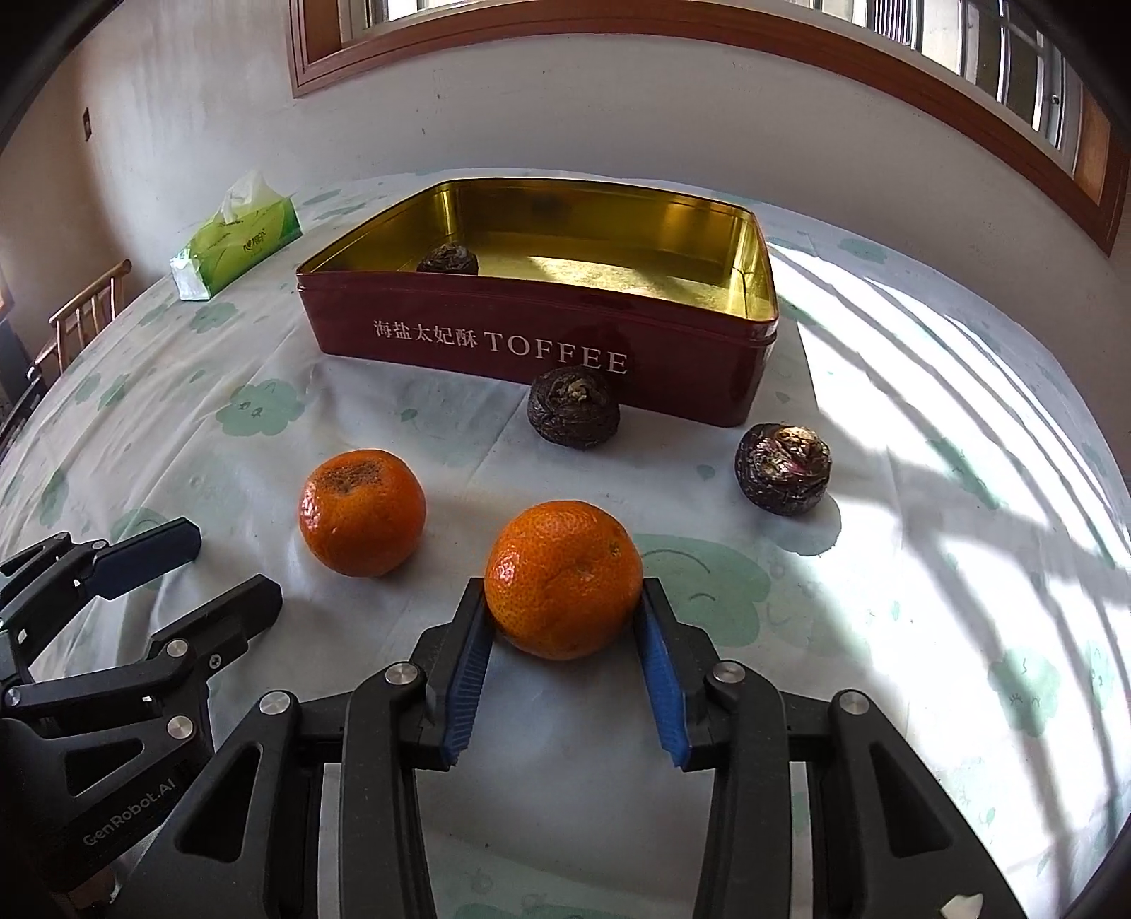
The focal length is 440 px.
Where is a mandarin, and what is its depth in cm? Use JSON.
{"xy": [563, 582], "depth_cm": 9.7}
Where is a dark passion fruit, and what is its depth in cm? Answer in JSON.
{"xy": [783, 464], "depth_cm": 13.5}
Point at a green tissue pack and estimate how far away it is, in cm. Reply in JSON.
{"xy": [253, 225], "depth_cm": 29.9}
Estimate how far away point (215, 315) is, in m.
0.267
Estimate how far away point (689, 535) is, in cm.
14.1
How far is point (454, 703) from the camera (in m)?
0.071
